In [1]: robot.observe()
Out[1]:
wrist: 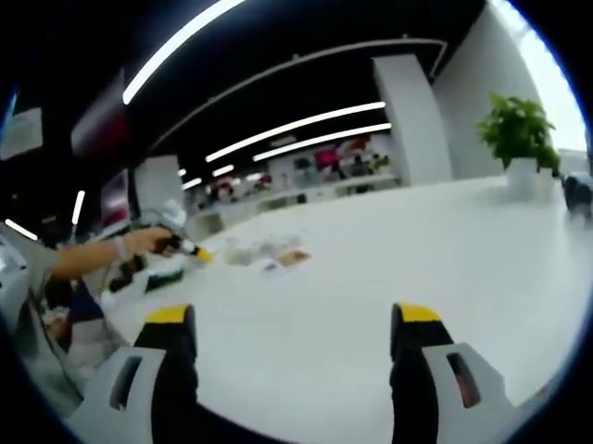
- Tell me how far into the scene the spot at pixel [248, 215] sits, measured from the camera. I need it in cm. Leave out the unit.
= 303.0
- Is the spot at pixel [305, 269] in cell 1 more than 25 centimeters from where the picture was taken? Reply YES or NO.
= YES.
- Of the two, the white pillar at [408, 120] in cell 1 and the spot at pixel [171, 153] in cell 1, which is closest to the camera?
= white pillar at [408, 120] in cell 1
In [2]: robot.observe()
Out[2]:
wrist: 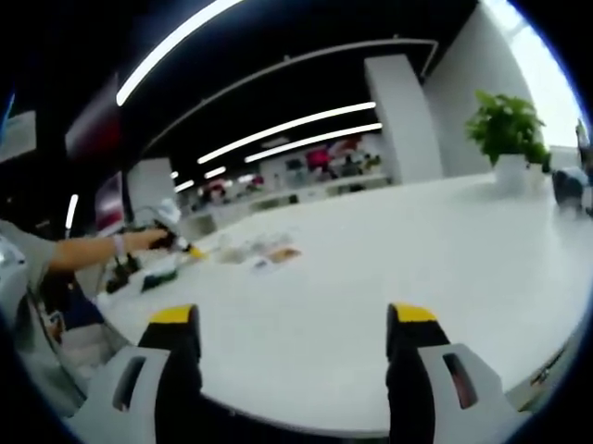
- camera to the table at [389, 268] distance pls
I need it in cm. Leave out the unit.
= 27.2
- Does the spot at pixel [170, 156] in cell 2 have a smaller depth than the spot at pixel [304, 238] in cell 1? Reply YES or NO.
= NO.
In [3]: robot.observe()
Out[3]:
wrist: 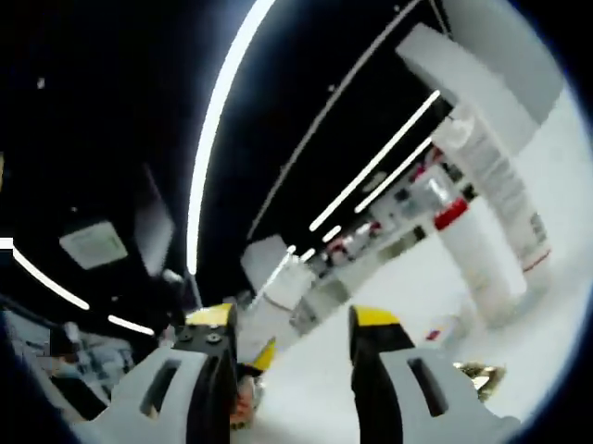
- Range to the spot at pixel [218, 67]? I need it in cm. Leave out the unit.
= 138.9
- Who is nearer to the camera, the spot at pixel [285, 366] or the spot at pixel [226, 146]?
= spot at pixel [285, 366]
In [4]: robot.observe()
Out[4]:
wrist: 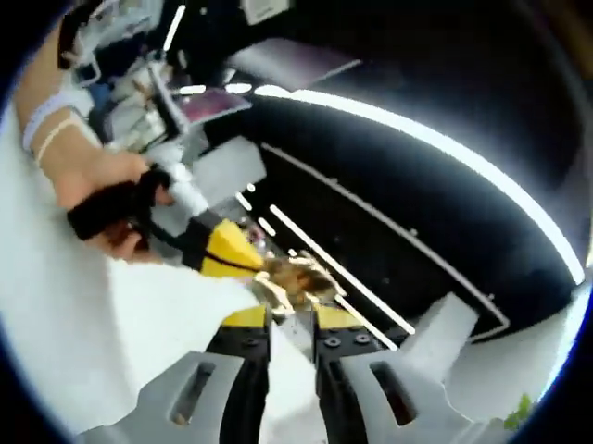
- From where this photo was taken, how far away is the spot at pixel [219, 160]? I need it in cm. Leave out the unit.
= 436.4
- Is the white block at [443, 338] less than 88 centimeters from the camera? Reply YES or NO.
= NO.
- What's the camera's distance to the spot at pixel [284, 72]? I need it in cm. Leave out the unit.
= 59.3
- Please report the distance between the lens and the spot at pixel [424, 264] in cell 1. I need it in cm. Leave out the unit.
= 25.7
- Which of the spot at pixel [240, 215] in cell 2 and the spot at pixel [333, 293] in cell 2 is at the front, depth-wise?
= spot at pixel [333, 293] in cell 2
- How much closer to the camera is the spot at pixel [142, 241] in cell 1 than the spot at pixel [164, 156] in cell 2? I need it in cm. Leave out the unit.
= 385.5
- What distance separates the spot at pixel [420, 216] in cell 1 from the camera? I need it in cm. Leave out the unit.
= 47.5
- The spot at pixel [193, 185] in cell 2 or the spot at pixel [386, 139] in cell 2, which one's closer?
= spot at pixel [386, 139] in cell 2
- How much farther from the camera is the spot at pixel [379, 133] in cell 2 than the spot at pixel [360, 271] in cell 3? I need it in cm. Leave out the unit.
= 207.1
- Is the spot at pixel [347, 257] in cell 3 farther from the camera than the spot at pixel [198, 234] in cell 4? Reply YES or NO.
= YES.
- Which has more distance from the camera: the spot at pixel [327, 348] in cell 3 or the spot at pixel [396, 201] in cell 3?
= spot at pixel [396, 201] in cell 3
